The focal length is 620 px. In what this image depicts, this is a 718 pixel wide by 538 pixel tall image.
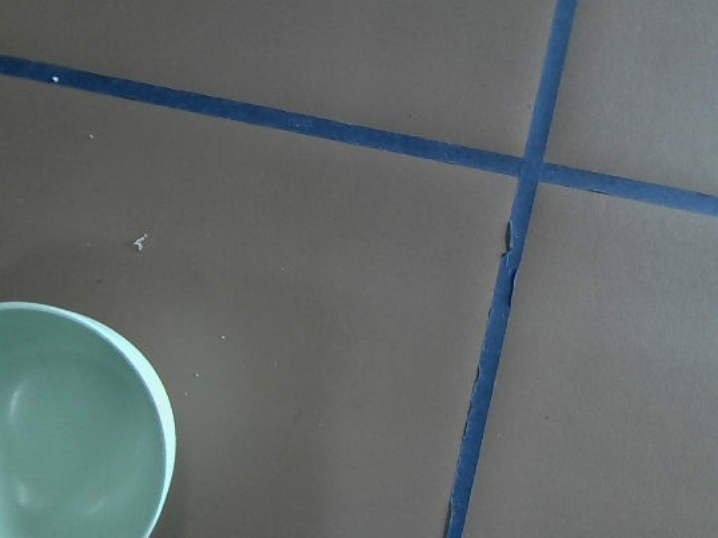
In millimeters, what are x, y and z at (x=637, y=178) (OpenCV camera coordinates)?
(141, -46, 312)

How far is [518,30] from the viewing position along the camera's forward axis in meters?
0.313

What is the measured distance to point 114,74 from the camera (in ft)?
1.058

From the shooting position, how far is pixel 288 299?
320mm

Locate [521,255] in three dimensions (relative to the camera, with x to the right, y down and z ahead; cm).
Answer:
(8.3, -0.7, 31.5)

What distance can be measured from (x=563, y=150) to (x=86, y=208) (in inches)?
9.77

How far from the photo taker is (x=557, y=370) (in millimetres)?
315

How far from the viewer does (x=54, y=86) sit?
32.4 centimetres

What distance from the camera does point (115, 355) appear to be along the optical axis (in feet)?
1.011

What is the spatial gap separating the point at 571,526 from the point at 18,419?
28.8 cm

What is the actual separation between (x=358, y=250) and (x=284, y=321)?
0.053 m

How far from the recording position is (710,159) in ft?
1.017

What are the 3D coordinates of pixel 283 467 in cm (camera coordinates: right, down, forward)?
(-3.9, 10.4, 32.2)

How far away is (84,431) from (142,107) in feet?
0.553

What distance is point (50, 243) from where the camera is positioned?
0.325m

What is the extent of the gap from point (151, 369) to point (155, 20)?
0.178m

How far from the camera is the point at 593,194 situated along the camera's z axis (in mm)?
313

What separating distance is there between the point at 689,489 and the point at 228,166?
0.290 metres
